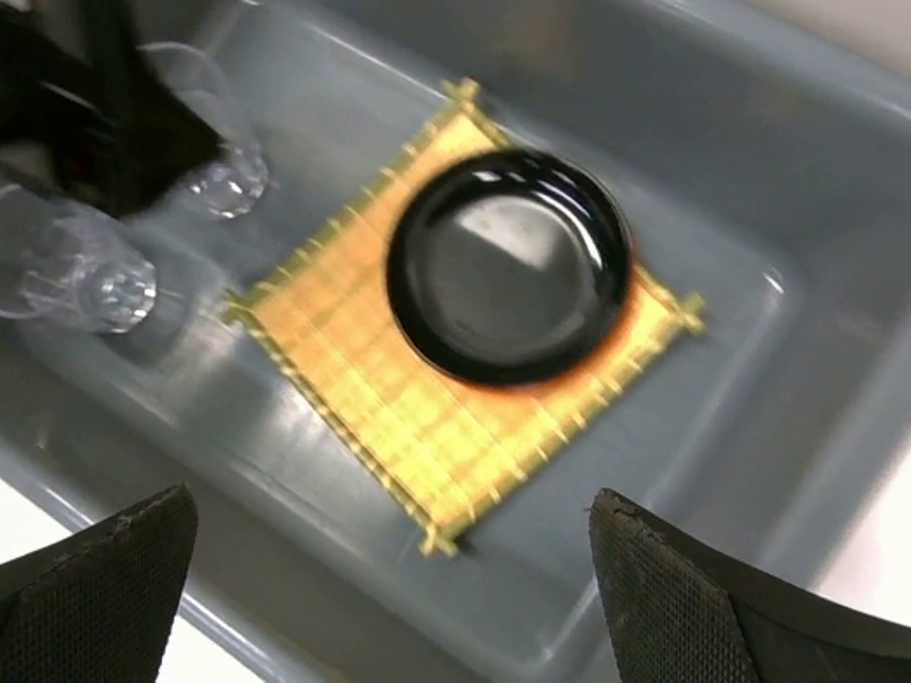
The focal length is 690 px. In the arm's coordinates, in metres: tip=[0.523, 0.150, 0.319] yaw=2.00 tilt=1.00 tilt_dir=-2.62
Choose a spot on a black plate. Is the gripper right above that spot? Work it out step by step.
Black plate: at (507, 262)
Spot straight below the gripper: (470, 499)
Error right in the image ≈ 0.024 m
Error up in the image ≈ 0.148 m
Image right, in the arm's axes = (cos(yaw), sin(yaw)) = (cos(2.00), sin(2.00)) = (-0.416, 0.909)
Image up, in the arm's axes = (-sin(yaw), cos(yaw)) = (-0.909, -0.416)
Move = error right × image right + error up × image up = 0.024 × (-0.416, 0.909) + 0.148 × (-0.909, -0.416) = (-0.145, -0.040) m
New position = tip + move = (0.523, 0.150) + (-0.145, -0.040) = (0.378, 0.110) m
Distance to move = √((-0.145)² + (-0.040)²) = 0.150 m
Lined up (within 0.02 m)? 0.150 ≥ 0.02, so no
